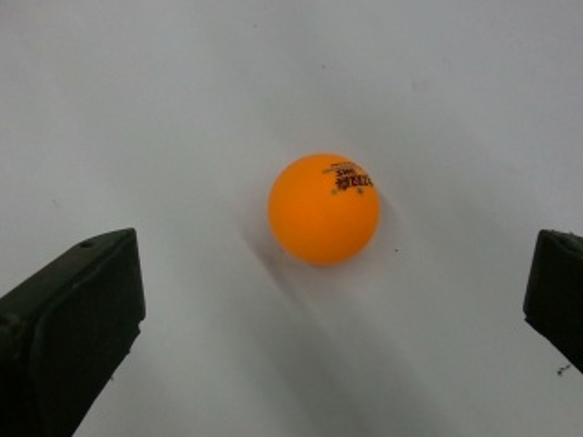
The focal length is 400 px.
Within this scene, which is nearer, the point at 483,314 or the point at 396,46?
the point at 483,314

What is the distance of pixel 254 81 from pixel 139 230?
80 millimetres

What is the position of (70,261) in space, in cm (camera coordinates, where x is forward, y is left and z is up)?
(7.2, 4.0, -0.8)

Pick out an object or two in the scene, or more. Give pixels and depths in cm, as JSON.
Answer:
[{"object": "orange ping-pong ball", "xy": [325, 210], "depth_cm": 12.5}]

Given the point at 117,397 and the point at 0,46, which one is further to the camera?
the point at 0,46

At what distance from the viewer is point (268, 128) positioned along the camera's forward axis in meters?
0.169

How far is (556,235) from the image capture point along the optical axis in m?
0.081

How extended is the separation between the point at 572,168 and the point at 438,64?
75mm

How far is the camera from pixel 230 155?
0.542ft

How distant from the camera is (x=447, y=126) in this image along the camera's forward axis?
173 mm

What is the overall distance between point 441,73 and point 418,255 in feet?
0.281

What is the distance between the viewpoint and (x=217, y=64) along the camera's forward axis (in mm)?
175

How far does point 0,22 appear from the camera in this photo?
175 mm

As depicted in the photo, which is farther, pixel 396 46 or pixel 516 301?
pixel 396 46

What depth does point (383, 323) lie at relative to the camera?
0.500 ft

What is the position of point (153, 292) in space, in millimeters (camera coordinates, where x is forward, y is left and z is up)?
(152, 52, -28)

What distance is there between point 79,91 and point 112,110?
0.017m

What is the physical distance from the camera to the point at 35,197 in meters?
0.158
